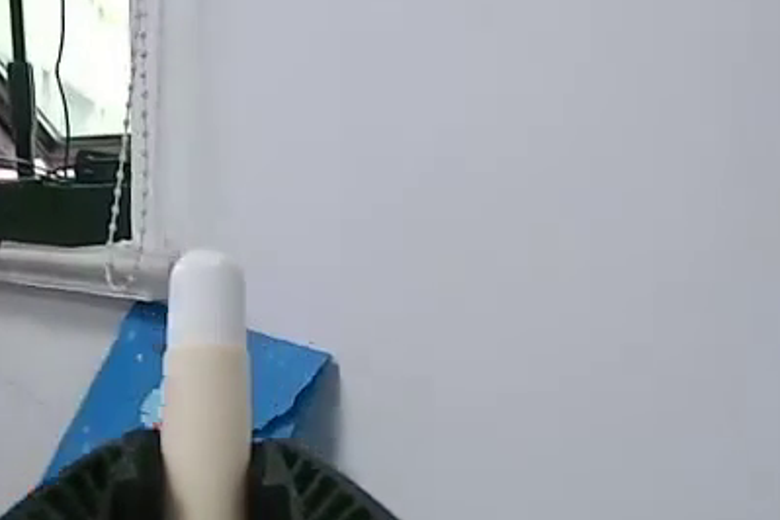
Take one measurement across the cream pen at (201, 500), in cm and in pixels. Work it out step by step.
Physical span ~ 1.2 cm
Edge pixels: (165, 500), (245, 500)
Span in pixels = 245 - 165 = 80 px
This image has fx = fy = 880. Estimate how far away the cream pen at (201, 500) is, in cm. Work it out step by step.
Depth = focal length * physical span / span in pixels = 880 * 1.2 / 80 = 13.2 cm
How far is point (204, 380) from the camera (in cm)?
12.9
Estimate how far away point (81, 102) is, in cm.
86.1
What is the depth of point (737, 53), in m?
0.385
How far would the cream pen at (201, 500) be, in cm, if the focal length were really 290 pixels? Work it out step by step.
Depth = focal length * physical span / span in pixels = 290 * 1.2 / 80 = 4.3 cm
